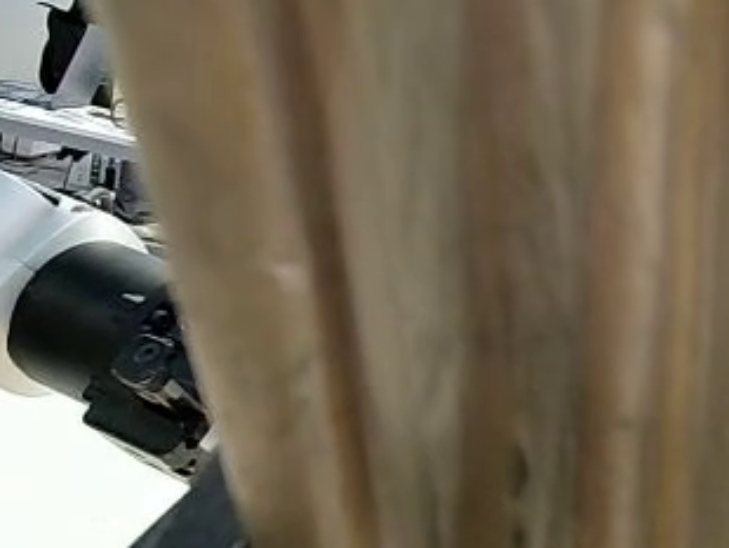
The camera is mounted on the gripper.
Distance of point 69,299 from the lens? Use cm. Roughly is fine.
roughly 23 centimetres
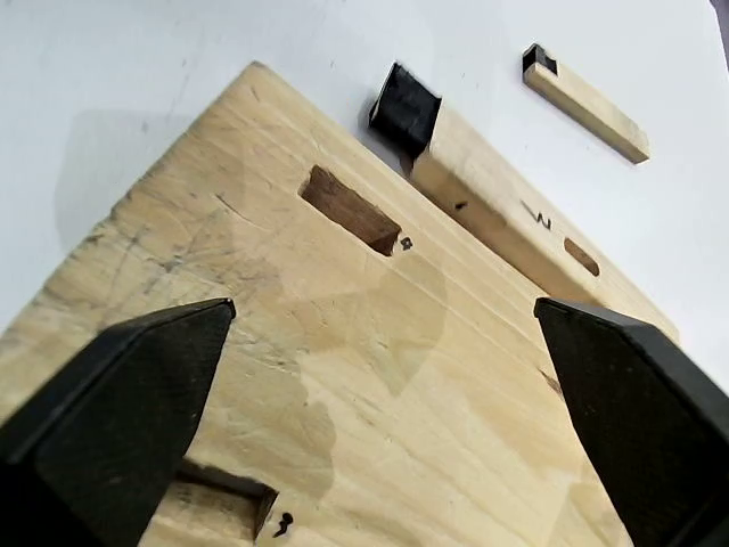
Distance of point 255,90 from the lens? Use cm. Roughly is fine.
roughly 12 centimetres
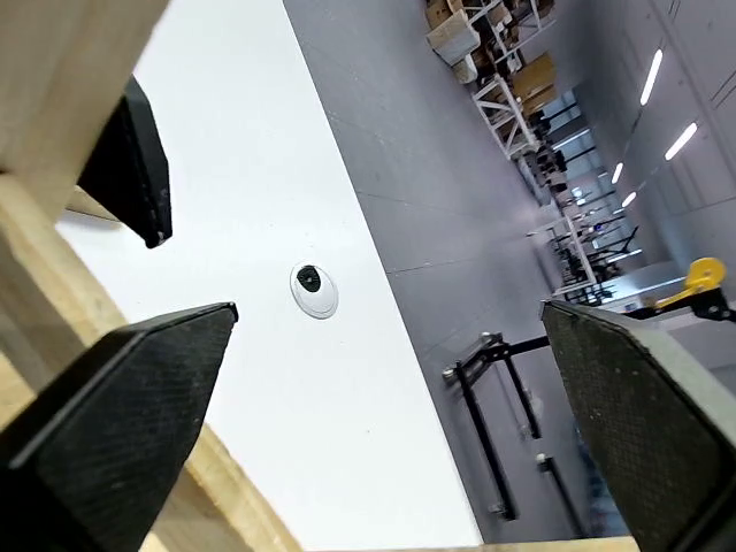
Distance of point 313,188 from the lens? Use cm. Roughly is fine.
roughly 40 centimetres
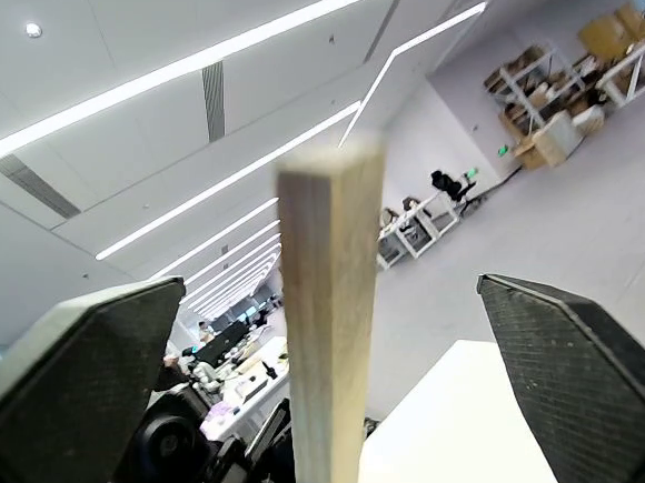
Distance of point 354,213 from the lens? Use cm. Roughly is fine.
roughly 7 centimetres
